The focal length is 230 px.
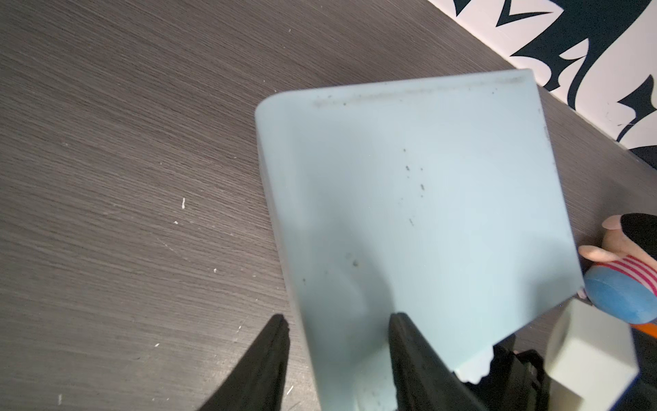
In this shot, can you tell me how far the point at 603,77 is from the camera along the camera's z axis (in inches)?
15.92

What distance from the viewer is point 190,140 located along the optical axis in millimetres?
227

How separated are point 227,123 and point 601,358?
11.73 inches

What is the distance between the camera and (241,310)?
22.7 centimetres

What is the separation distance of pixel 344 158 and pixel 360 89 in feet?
0.101

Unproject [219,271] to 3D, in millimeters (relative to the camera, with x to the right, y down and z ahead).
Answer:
(-113, 67, 224)

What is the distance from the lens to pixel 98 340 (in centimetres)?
19.2

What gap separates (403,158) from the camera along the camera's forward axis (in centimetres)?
10.6

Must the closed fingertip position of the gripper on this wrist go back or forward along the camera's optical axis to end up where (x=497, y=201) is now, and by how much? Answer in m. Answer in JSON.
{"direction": "forward", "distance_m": 0.028}

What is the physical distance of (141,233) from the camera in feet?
0.682

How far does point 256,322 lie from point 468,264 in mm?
205

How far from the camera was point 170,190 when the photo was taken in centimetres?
21.8

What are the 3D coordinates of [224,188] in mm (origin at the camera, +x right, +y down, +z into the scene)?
(-111, -9, 233)

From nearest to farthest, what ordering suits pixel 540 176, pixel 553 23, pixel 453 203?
pixel 453 203, pixel 540 176, pixel 553 23

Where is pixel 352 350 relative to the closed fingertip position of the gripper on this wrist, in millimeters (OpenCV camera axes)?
(7, 6, -5)

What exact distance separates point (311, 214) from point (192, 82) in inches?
9.02

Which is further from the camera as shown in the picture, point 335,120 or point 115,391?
point 115,391

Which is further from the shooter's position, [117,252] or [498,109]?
[117,252]

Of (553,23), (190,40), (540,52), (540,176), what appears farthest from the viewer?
(540,52)

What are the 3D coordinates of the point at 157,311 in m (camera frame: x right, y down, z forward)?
(-0.160, 0.096, 0.206)

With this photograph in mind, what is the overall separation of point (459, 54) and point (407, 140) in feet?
1.157

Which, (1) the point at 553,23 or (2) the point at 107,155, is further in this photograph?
(1) the point at 553,23

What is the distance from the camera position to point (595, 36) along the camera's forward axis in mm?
355

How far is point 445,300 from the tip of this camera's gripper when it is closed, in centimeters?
5.2

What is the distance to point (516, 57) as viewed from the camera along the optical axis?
413 mm

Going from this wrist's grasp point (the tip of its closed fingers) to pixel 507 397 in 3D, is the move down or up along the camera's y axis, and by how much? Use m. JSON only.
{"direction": "down", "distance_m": 0.063}

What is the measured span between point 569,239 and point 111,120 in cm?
36.5
